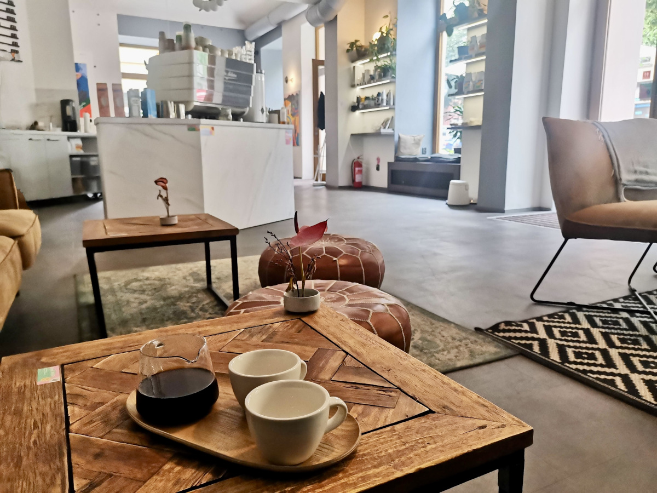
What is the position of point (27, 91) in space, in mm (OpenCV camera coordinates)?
(-4344, -2237, 6891)

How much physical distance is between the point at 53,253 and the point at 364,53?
6207 millimetres

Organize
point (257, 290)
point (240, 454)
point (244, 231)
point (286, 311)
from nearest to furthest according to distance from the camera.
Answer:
1. point (240, 454)
2. point (286, 311)
3. point (257, 290)
4. point (244, 231)

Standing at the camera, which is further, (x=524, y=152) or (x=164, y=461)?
(x=524, y=152)

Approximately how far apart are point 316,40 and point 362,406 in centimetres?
1080

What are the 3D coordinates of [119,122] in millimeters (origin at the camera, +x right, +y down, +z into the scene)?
(-1771, -1047, 4055)

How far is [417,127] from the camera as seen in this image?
26.1 feet

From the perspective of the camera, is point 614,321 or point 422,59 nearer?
point 614,321

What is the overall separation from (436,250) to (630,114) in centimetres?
327

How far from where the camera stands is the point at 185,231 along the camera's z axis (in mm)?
2156

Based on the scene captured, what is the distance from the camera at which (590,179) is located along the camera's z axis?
7.29ft

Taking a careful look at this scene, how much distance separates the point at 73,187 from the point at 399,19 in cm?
562

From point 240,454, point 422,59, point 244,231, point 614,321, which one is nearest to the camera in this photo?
point 240,454

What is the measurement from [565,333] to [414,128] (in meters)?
6.45

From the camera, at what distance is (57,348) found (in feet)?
2.91

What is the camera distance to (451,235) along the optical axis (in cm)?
418

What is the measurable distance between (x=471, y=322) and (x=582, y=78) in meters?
4.40

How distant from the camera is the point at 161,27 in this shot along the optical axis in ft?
35.3

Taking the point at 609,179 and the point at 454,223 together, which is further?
the point at 454,223

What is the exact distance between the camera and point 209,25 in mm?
11055

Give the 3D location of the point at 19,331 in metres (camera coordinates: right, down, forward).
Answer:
(-1.34, 0.37, 2.07)

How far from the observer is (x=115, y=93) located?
10.0 m

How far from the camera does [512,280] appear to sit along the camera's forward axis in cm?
276
